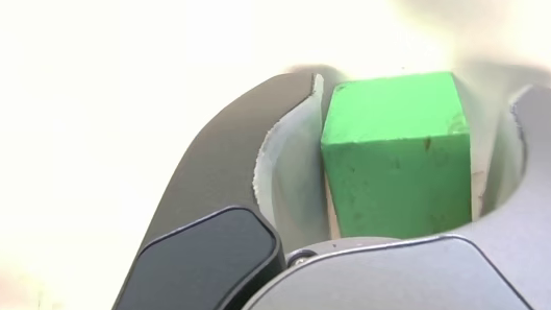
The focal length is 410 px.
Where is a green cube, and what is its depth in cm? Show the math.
Location: (397, 133)
Endpoints: (325, 165), (469, 150)
Size in pixels = √((469 - 325)² + (165 - 150)²) = 145 px
Real size ≈ 3.7 cm
Depth = focal length · real size / size in pixels = 410 · 3.7 / 145 = 10.5 cm
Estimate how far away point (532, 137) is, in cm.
7.9
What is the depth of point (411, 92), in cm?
12.0
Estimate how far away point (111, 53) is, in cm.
14.6
